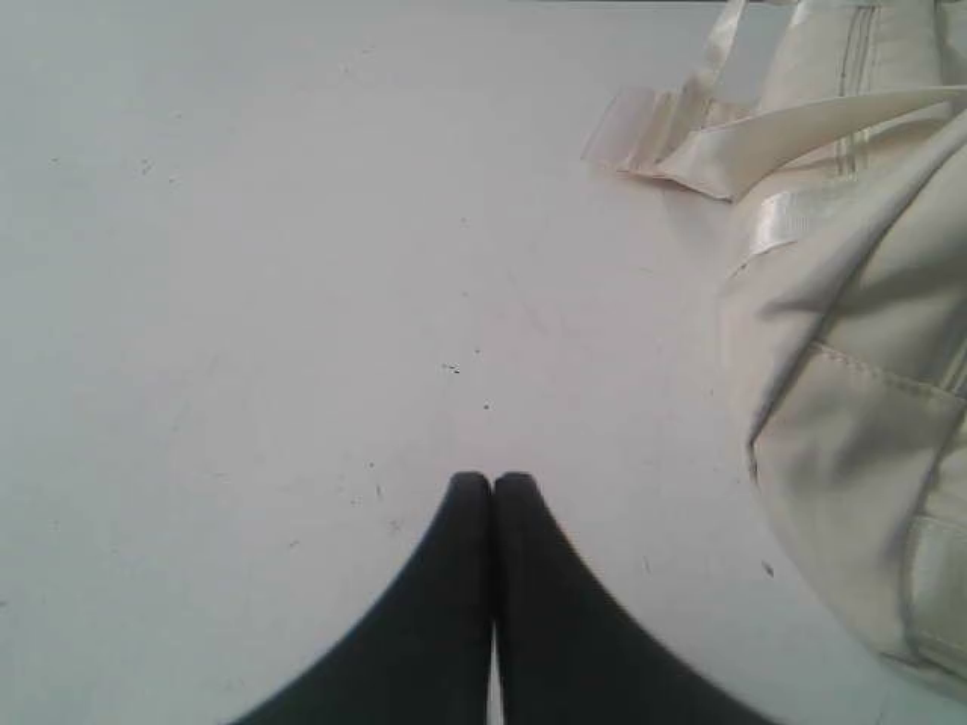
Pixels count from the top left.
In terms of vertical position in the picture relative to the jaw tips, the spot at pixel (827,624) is further down.
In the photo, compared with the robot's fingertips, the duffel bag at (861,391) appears higher.
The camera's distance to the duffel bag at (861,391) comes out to 8.9in.
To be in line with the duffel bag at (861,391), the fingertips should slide 4.5in to the right.
